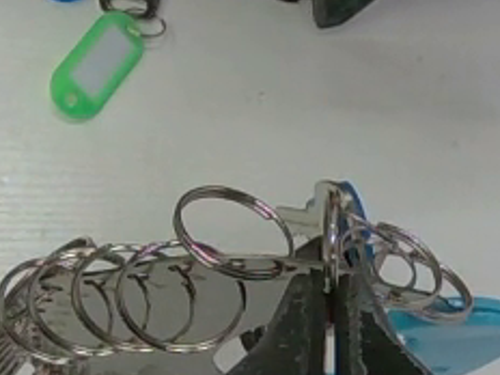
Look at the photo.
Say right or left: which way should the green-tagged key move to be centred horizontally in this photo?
right

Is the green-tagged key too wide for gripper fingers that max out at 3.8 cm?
no

